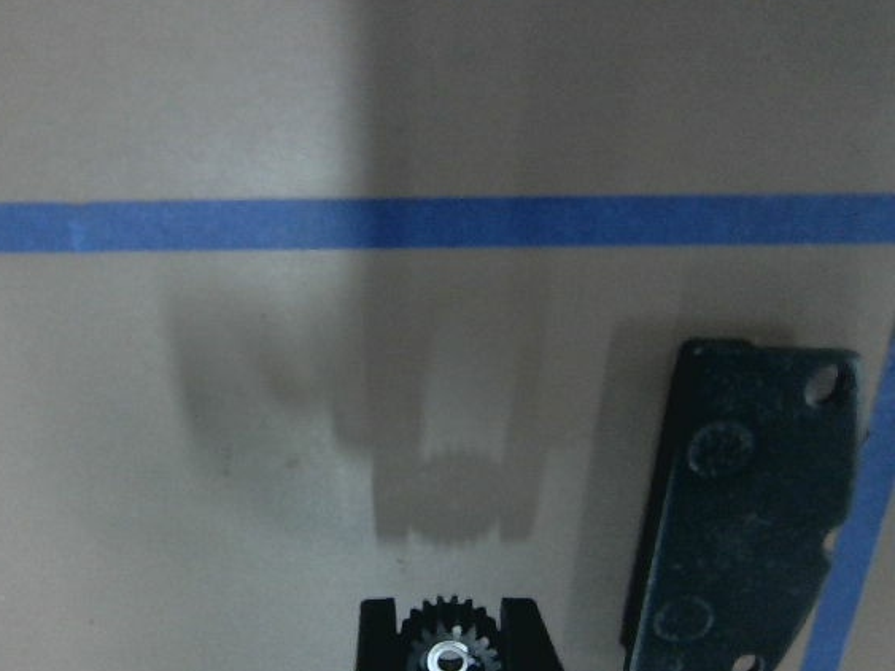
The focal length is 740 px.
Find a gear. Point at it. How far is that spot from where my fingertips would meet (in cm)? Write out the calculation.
Where the fingertips would meet: pixel (447, 644), depth ≈ 16.0 cm
Gear: pixel (452, 638), depth ≈ 13.8 cm
Ahead = object depth - fingertip depth = 13.8 - 16.0 = -2.2 cm
Right of the fingertips ≈ -0.1 cm
Down from the fingertips ≈ -0.9 cm
Straight-line distance = √(ahead² + right² + down²) = √((-2.2)² + (-0.1)² + (-0.9)²) = 2.4 cm
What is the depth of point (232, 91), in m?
0.135
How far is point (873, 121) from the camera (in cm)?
13.8
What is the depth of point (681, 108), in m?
0.137
